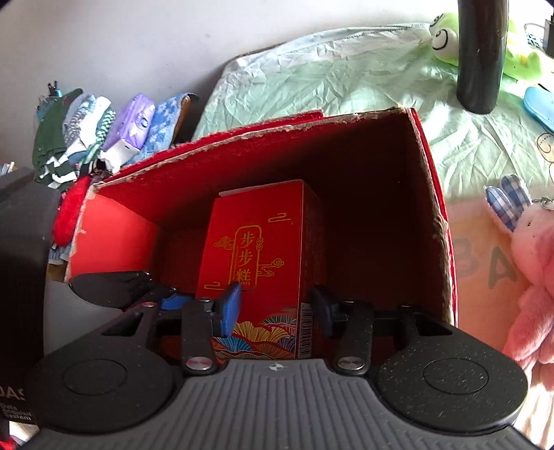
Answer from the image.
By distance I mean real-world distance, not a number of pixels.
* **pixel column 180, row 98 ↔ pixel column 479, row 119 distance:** 549 mm.
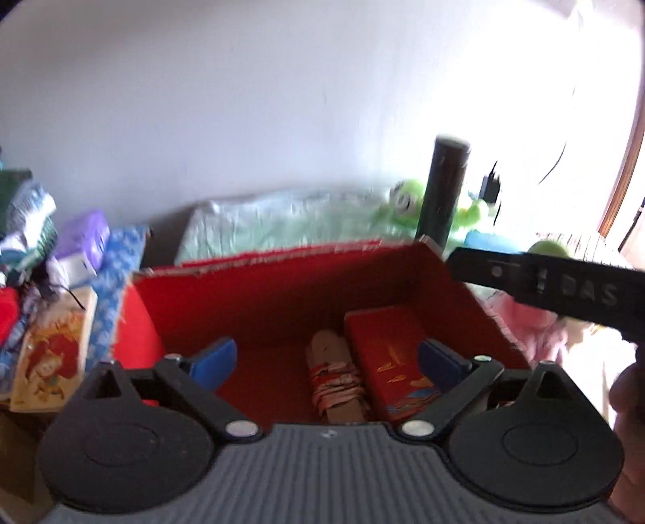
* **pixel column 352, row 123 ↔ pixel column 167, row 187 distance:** 451 mm.
